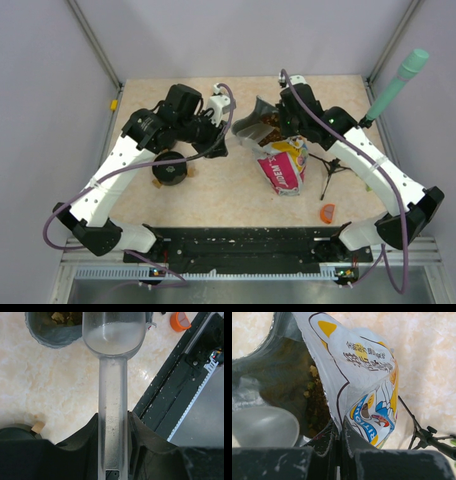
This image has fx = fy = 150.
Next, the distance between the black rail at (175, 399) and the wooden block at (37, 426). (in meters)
~0.412 m
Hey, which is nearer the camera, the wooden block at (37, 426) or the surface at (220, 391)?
the wooden block at (37, 426)
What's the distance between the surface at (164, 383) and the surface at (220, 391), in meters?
~0.227 m
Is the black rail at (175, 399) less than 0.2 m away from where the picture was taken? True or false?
false
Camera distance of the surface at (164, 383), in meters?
~0.482 m
